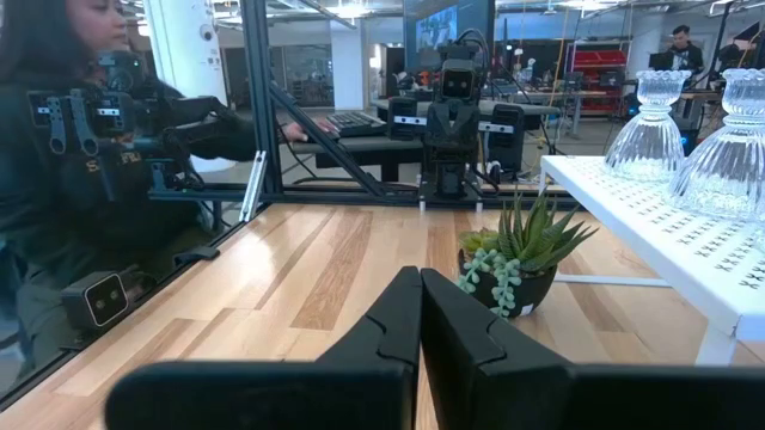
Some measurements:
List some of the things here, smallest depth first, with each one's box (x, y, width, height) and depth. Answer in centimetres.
- white metal shelf: [541, 156, 224, 207]; 19.1 cm
- clear glass jar: [667, 69, 98, 152]; 25.6 cm
- clear glass jar: [605, 70, 85, 112]; 34.3 cm
- potted succulent plant: [457, 194, 139, 124]; 37.0 cm
- black keyboard: [328, 112, 59, 25]; 120.3 cm
- computer monitor: [599, 70, 25, 17]; 383.3 cm
- computer monitor: [563, 72, 20, 20]; 388.0 cm

